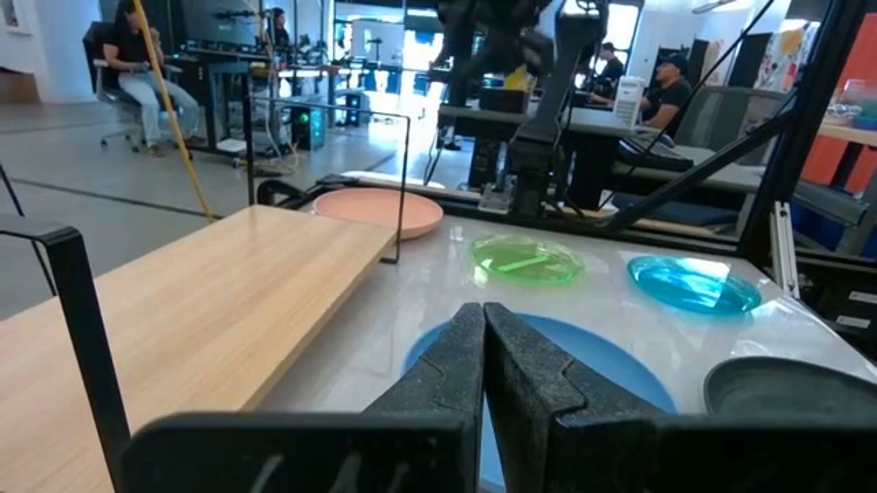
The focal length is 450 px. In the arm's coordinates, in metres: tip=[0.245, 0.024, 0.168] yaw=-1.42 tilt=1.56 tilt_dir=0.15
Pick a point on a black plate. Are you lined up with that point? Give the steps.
Black plate: at (754, 385)
Spot straight below the gripper: below the picture
Offset right in the picture ≈ 0.271 m
Offset up in the picture ≈ 0.213 m
Picture right, in the arm's axes = (cos(yaw), sin(yaw)) = (cos(-1.42), sin(-1.42)) = (0.150, -0.989)
Picture up, in the arm's axes = (-sin(yaw), cos(yaw)) = (0.989, 0.150)
Move = offset right × picture right + offset up × picture up = 0.271 × (0.150, -0.989) + 0.213 × (0.989, 0.150) = (0.251, -0.236) m
Target = tip + move = (0.245, 0.024) + (0.251, -0.236) = (0.496, -0.212) m
Length of the move = √(0.251² + (-0.236)²) = 0.345 m
Lined up (within 0.02 m)? 0.345 ≥ 0.02, so no
